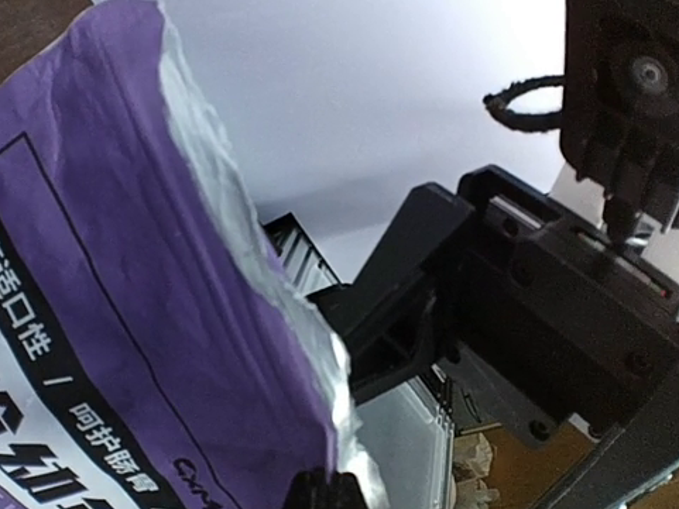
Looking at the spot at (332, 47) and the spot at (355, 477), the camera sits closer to the spot at (355, 477).
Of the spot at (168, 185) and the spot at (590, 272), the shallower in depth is the spot at (168, 185).
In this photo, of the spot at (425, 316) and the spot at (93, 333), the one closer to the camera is the spot at (93, 333).
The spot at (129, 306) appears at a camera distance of 4 inches.
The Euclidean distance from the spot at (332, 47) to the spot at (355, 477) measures 23 inches.
